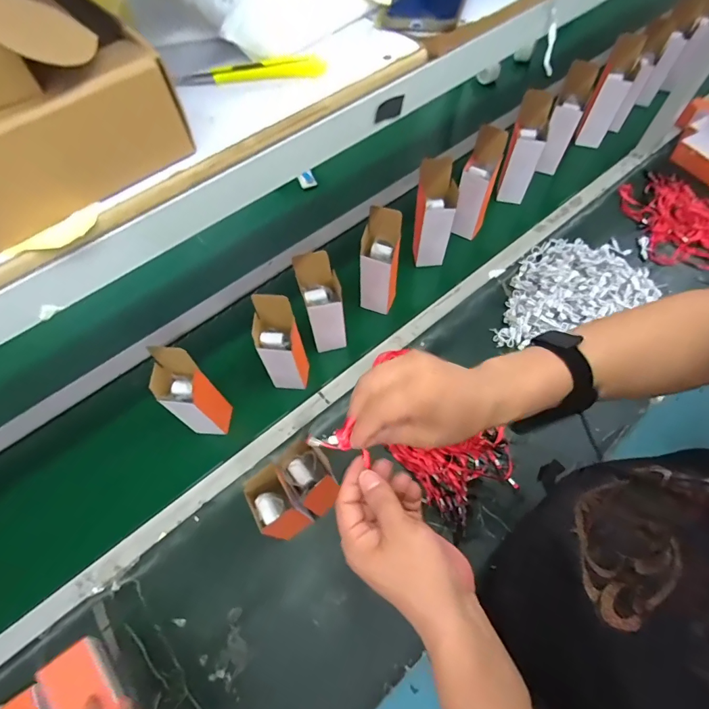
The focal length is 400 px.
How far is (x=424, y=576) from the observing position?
306 millimetres

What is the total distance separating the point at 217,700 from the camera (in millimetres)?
589

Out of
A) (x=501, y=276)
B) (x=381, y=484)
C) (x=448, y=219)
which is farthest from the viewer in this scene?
(x=501, y=276)

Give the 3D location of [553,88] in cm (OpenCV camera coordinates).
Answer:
(59.9, -79.9, 120.9)

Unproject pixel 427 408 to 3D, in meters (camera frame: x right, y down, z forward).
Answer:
(0.059, 0.043, 0.325)

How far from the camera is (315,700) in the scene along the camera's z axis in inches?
23.19

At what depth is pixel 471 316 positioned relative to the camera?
0.87 metres

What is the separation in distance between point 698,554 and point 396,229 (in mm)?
614

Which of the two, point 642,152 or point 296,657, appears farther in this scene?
point 642,152

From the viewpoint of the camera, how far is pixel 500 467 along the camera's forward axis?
71.8cm

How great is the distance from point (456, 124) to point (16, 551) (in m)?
1.75

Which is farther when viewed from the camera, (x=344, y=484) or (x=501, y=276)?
(x=501, y=276)

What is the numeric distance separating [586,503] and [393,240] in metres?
0.54

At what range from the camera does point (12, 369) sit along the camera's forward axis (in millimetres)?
993

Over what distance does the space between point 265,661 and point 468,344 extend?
0.66 meters

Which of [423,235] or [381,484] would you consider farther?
[423,235]

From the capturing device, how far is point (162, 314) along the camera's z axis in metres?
1.05

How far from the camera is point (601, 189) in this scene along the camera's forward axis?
102.2cm

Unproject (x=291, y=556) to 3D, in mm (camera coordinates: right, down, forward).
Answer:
(-109, 349, 694)

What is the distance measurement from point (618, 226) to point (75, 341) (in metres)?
1.37

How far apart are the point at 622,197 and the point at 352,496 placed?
1066 mm

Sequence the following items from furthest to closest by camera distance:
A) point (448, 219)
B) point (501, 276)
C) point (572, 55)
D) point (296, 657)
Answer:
1. point (572, 55)
2. point (501, 276)
3. point (448, 219)
4. point (296, 657)

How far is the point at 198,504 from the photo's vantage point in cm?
71.8
